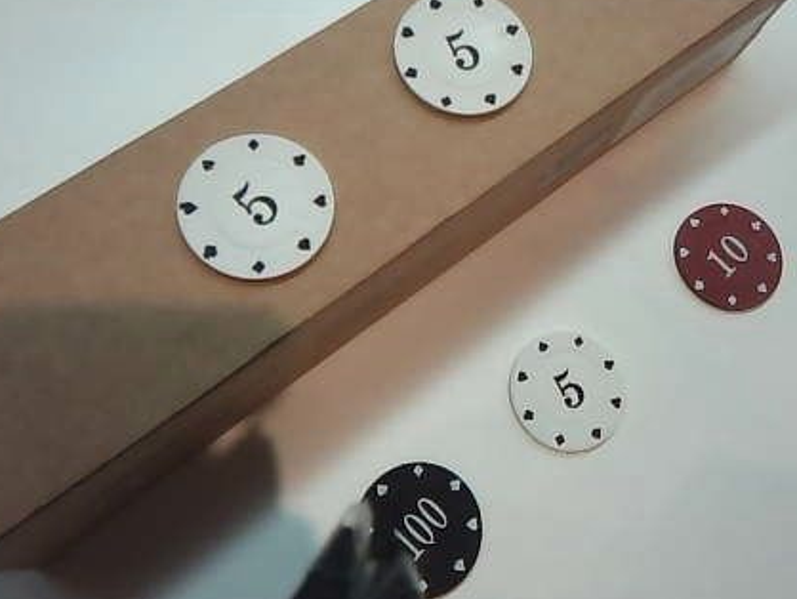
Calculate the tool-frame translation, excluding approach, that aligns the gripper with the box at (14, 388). left by 90 mm; down by 51 mm
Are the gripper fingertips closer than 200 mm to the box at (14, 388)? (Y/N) Y
